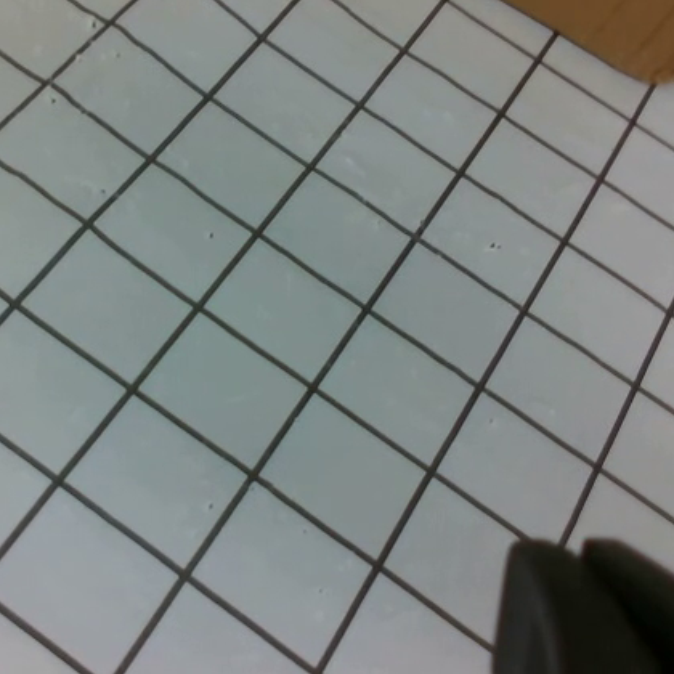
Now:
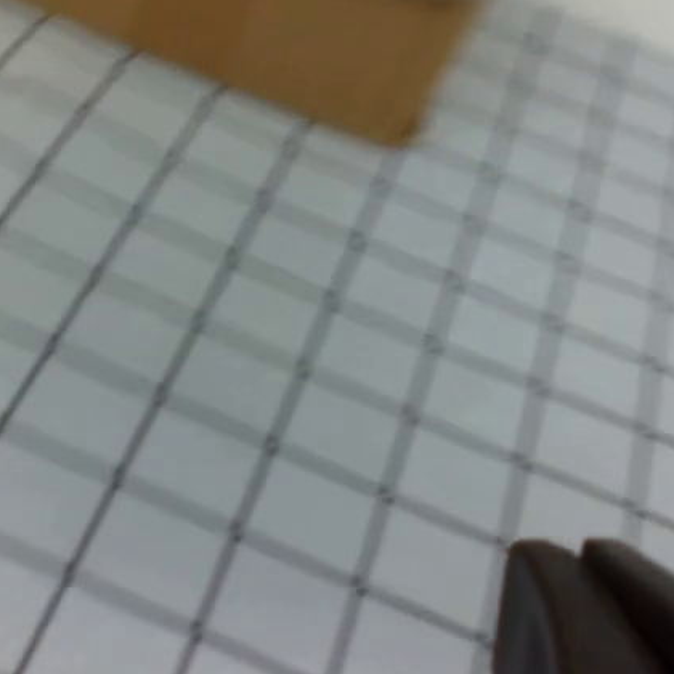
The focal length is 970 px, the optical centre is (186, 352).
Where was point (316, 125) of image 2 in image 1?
[560, 41]
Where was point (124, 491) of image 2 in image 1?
[294, 413]
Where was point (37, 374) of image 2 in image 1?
[222, 268]
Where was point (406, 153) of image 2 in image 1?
[658, 91]
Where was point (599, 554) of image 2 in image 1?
on the gripper
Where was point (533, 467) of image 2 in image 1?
out of view
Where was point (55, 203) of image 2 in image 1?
[266, 80]
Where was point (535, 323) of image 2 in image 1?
out of view
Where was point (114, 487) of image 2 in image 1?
[285, 405]
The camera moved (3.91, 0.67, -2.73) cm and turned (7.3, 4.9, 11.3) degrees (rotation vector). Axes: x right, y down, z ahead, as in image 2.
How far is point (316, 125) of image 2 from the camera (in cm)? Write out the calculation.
In image 1: (560, 41)
Lens distortion: small
Corrected for the turn = (560, 41) rotated by (-7.3, -4.9, -11.3) degrees = (405, 124)
Parallax in x = 405 - 316 = 89 px
Pixels from centre = 405 - 186 = 219 px
Depth = (focal length * move right - pixels from centre * move ahead) / parallax = (970 * 3.91 - 219 * (-2.73)) / 89 = (3792.7 - (-597.87)) / 89 = 4390.57 / 89 = 49.3 cm
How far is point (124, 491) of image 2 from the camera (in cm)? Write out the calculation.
In image 1: (294, 413)
Lens distortion: small
Corrected for the turn = (294, 413) rotated by (-7.3, -4.9, -11.3) degrees = (234, 523)
Parallax in x = 234 - 124 = 110 px
Pixels from centre = 234 - 186 = 48 px
Depth = (focal length * move right - pixels from centre * move ahead) / parallax = (970 * 3.91 - 48 * (-2.73)) / 110 = (3792.7 - (-131.04)) / 110 = 3923.74 / 110 = 35.7 cm
